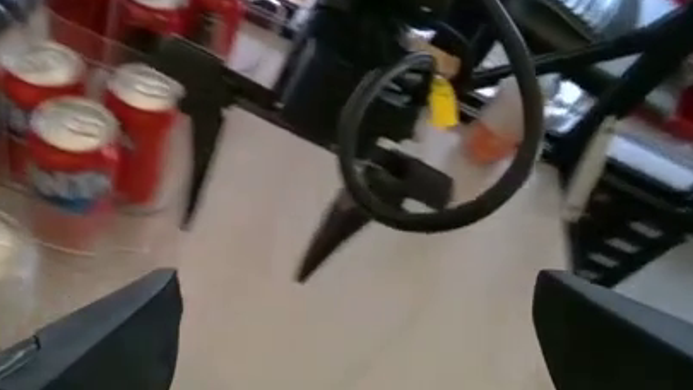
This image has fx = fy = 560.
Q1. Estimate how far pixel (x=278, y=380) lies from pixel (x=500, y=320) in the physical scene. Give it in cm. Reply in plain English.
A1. They're about 26.7 centimeters apart.

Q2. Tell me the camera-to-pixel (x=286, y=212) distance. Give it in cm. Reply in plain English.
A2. 57.9 centimeters from the camera.

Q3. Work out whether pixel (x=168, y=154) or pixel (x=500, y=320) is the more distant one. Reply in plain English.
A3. Pixel (x=500, y=320) is further.

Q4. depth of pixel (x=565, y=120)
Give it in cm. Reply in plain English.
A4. Looks like 80.3 centimeters.

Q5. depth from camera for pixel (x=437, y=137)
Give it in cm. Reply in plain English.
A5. Looks like 77.8 centimeters.

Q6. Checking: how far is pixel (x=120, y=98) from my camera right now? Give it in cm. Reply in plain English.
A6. Pixel (x=120, y=98) sits about 41.8 centimeters away.

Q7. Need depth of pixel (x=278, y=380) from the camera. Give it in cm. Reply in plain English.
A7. Depth: 45.7 centimeters.

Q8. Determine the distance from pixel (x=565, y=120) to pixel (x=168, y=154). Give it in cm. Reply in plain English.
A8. 57.3 centimeters

